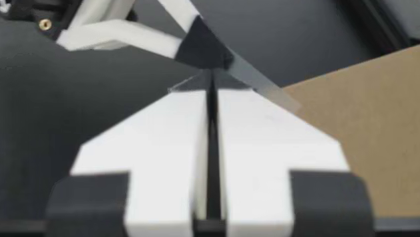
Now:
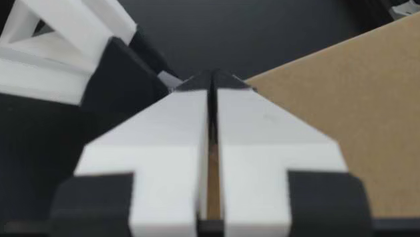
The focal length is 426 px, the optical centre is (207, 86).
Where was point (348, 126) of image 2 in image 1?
[368, 112]
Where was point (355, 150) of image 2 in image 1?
[372, 127]
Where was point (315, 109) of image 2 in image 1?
[346, 101]
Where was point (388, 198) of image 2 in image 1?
[394, 157]
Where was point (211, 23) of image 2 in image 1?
[264, 57]
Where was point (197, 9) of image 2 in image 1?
[253, 46]
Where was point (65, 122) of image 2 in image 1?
hidden
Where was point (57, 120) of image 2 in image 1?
hidden
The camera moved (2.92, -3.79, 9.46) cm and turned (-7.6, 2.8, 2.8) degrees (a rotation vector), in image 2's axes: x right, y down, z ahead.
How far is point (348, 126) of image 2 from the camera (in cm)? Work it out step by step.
Same point in image 1: (368, 112)
Lens distortion: small
Corrected for the turn = (368, 112) rotated by (7.6, -2.8, -2.8) degrees = (345, 48)
Parallax in y = 48 − 126 = -78 px
Pixels from centre = 48 − 86 = -38 px
Depth = (focal length × move down − pixels from centre × move ahead) / parallax = (426 × (-3.79) − (-38) × 9.46) / (-78) = (-1614.54 − (-359.48)) / (-78) = -1255.06 / (-78) = 16.1 cm
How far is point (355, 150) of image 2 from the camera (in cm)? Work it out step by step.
Same point in image 1: (372, 127)
Lens distortion: small
Corrected for the turn = (372, 127) rotated by (7.6, -2.8, -2.8) degrees = (348, 63)
Parallax in y = 63 − 150 = -87 px
Pixels from centre = 63 − 86 = -23 px
Depth = (focal length × move down − pixels from centre × move ahead) / parallax = (426 × (-3.79) − (-23) × 9.46) / (-87) = (-1614.54 − (-217.58)) / (-87) = -1396.96 / (-87) = 16.1 cm
